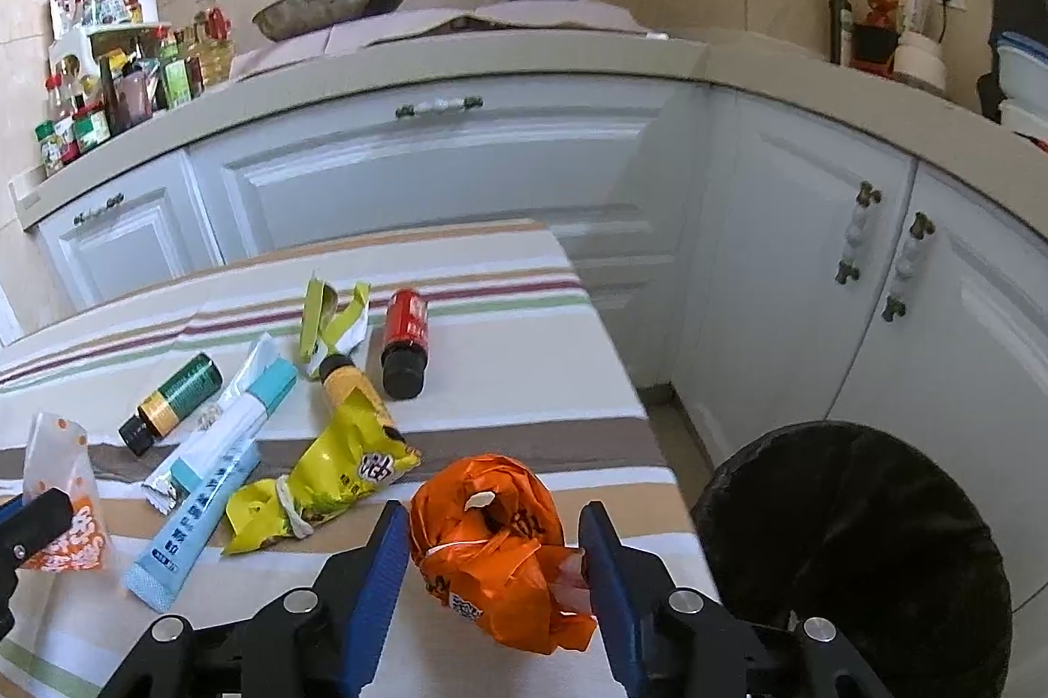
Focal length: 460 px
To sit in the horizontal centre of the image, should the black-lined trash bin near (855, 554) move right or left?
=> Left.
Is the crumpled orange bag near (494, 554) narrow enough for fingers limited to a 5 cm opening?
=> Yes.
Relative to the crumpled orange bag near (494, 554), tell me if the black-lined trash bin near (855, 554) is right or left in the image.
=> Right.
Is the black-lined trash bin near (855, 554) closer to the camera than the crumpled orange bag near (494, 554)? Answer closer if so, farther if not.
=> Farther.
